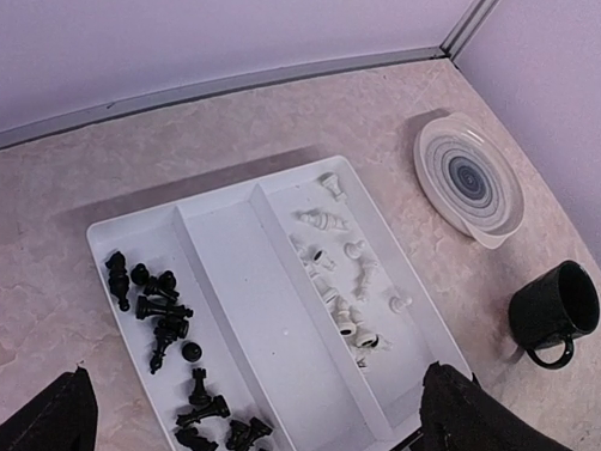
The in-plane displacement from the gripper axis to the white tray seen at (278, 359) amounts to 0.9 inches right and 7.5 inches down.
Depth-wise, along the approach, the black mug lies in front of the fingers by 7.7 inches.
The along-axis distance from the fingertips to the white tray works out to 6.9 inches.
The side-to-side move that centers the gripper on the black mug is 12.6 inches right.
